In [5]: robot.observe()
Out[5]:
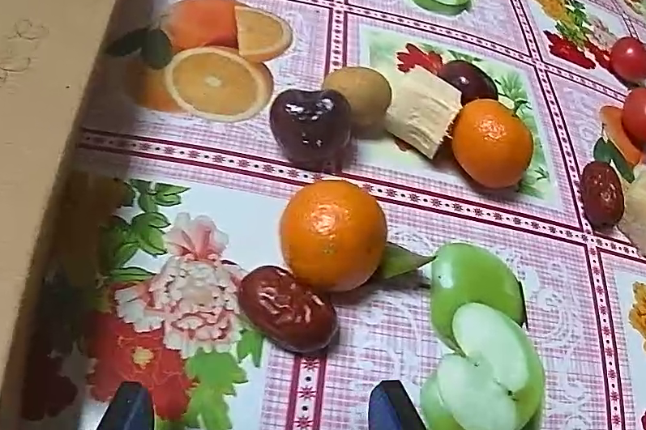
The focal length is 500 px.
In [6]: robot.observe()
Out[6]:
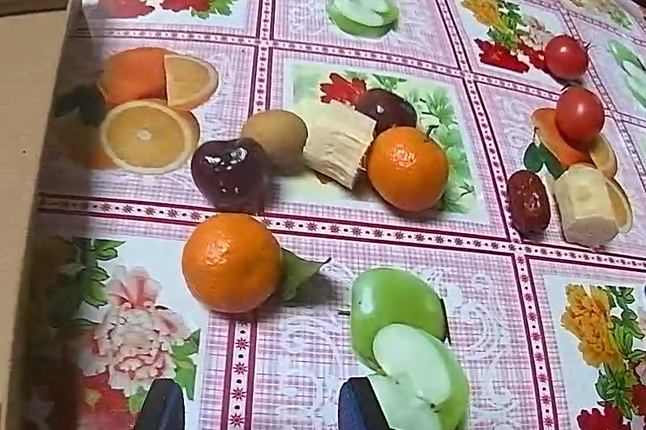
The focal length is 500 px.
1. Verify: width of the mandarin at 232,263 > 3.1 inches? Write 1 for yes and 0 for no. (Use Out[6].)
0
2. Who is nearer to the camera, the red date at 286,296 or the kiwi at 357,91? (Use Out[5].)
Looking at the red date at 286,296 and the kiwi at 357,91, the camera sits closer to the red date.
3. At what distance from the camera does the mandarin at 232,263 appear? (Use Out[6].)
The distance from the camera to the mandarin at 232,263 comes out to 6.3 inches.
